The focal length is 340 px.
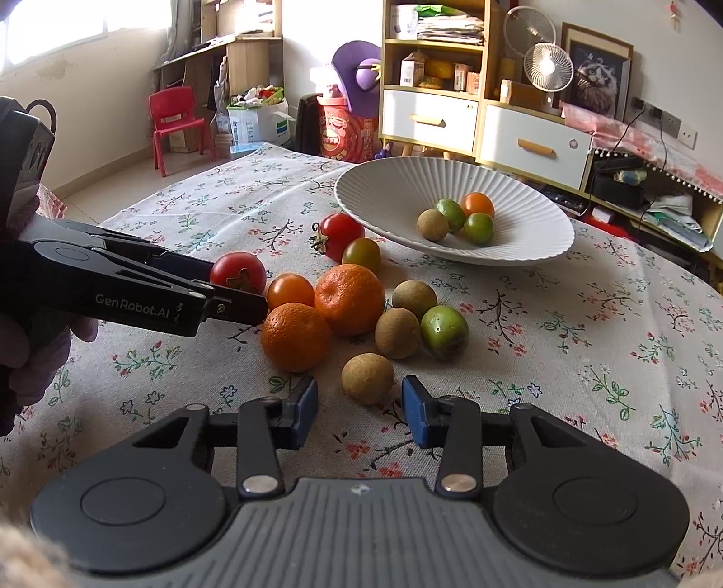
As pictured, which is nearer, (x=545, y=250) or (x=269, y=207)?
(x=545, y=250)

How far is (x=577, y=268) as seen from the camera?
0.254 m

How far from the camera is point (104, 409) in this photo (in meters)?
0.145

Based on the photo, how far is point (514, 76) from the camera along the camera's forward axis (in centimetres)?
87.3

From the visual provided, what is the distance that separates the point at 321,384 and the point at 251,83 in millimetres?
1869

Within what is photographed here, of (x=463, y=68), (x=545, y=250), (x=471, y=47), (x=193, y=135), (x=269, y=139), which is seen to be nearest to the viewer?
(x=545, y=250)

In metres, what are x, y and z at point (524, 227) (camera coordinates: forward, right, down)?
(0.267, 0.147, -0.071)

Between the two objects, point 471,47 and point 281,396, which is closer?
point 281,396

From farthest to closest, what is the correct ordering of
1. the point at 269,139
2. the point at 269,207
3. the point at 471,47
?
the point at 269,139, the point at 471,47, the point at 269,207

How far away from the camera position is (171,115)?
4.987 feet

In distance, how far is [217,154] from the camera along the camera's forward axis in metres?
1.651

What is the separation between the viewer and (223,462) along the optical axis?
0.433 ft

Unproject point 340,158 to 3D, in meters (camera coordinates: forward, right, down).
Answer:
(1.329, -0.079, -0.630)

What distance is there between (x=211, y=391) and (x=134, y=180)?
196.1 centimetres

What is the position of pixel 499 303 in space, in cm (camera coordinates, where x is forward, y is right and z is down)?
(21.5, 9.6, -0.3)

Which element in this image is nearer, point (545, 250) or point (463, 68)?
point (545, 250)

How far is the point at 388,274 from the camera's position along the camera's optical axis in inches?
9.27

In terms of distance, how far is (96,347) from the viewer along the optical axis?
180mm

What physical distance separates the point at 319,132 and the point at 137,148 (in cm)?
152.4

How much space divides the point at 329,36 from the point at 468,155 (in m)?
0.965

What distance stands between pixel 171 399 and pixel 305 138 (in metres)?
1.398

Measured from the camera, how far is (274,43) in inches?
54.07

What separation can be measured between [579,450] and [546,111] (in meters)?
1.185
